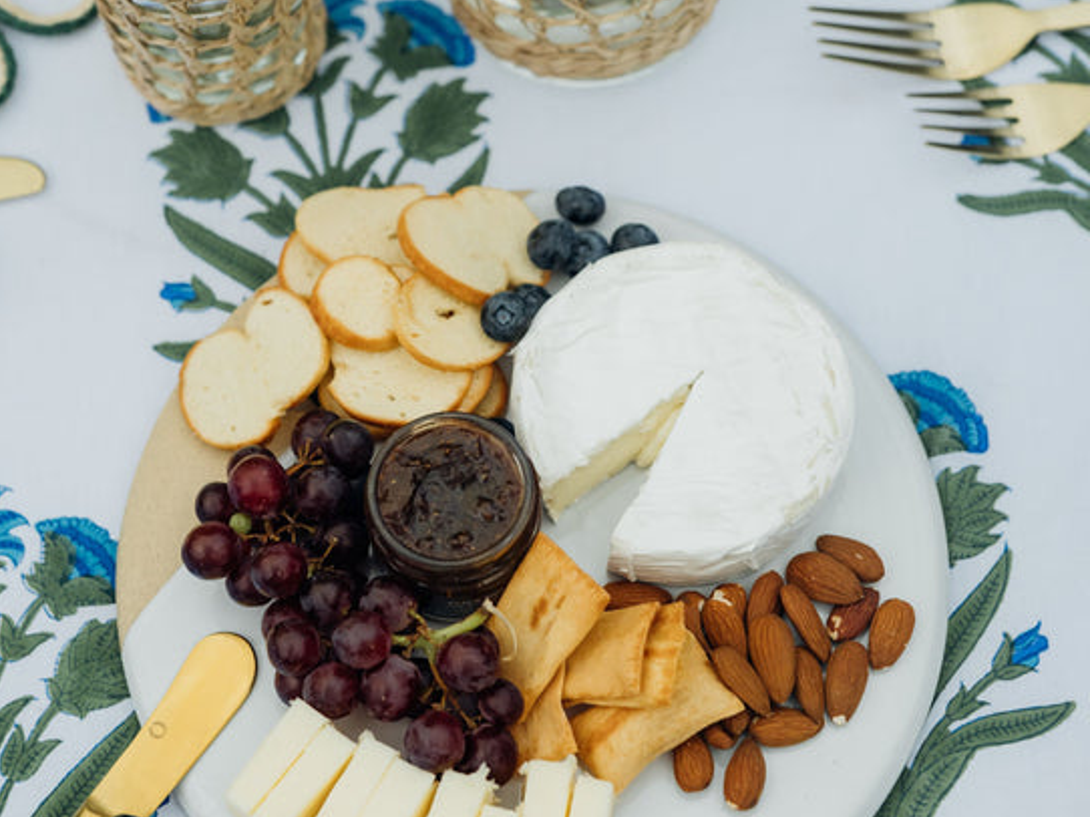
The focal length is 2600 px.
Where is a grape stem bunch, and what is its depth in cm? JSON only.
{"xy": [350, 604], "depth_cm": 83.1}
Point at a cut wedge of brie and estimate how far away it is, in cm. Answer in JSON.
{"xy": [686, 407], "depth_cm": 83.5}
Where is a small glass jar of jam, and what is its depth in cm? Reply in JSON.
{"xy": [453, 508], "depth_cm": 83.0}
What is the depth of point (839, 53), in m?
0.96
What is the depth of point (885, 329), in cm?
90.6
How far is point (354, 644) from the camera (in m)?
0.81
